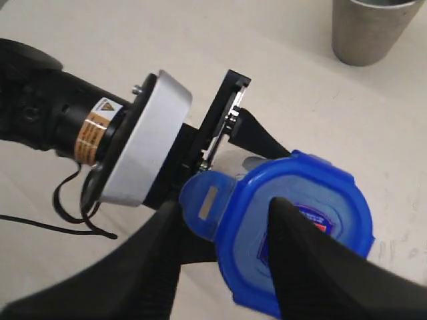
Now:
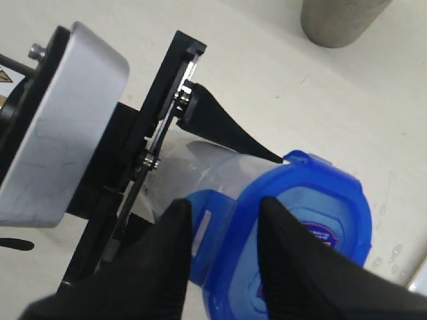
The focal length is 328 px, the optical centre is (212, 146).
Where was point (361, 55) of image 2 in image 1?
[389, 70]
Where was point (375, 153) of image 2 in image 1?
[406, 155]
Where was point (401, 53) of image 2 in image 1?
[426, 66]
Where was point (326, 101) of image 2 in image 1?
[358, 111]
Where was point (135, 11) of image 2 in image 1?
[194, 51]
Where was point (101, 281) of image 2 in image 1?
on the gripper
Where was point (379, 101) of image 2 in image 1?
[407, 109]
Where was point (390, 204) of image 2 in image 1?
[423, 200]
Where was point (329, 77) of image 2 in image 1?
[360, 91]
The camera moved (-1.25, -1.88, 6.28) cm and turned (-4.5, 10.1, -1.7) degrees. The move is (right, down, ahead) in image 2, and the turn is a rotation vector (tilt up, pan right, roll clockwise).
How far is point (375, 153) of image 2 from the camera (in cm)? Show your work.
In image 1: (406, 155)
Lens distortion: small
With the camera's turn undone = (406, 155) rotated by (4.5, -10.1, 1.7) degrees = (335, 134)
Shift in x = 335 - 375 = -40 px
Pixels from centre = 335 - 212 = 123 px
Depth = (focal length × move right - pixels from centre × move ahead) / shift = (328 × (-1.25) - 123 × 6.28) / (-40) = (-410 - 772.44) / (-40) = -1182.44 / (-40) = 29.6 cm
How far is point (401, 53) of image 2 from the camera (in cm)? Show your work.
In image 1: (426, 66)
Lens distortion: small
With the camera's turn undone = (426, 66) rotated by (4.5, -10.1, 1.7) degrees = (357, 52)
Shift in x = 357 - 401 = -44 px
Pixels from centre = 357 - 212 = 145 px
Depth = (focal length × move right - pixels from centre × move ahead) / shift = (328 × (-1.25) - 145 × 6.28) / (-44) = (-410 - 910.6) / (-44) = -1320.6 / (-44) = 30.0 cm
